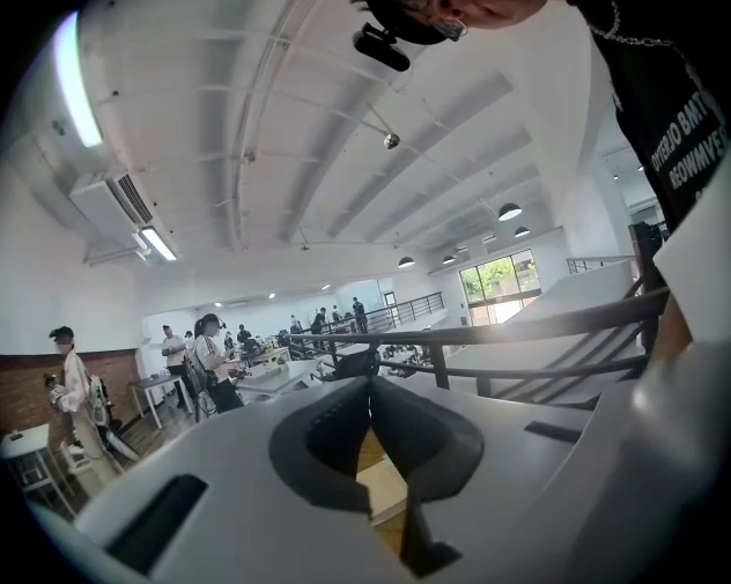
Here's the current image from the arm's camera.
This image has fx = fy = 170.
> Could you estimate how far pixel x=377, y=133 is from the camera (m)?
Approx. 1.97 meters.
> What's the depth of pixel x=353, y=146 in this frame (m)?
Approx. 2.12 meters.
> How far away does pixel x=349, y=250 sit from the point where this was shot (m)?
Approx. 5.09 meters.
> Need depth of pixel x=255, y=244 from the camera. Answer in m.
Approx. 3.66 meters.
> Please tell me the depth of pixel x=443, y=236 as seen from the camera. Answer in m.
Approx. 5.63 meters.
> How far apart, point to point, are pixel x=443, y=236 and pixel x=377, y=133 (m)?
Approx. 4.47 meters.
